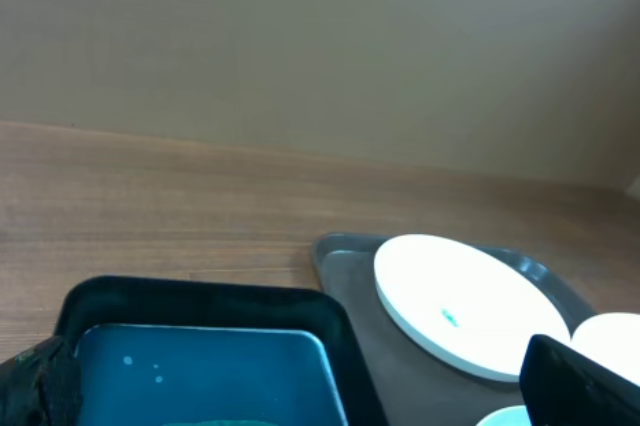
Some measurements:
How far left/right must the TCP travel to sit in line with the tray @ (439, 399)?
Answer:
right by 10.2cm
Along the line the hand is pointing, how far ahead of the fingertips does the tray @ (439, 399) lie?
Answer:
roughly 15.8cm
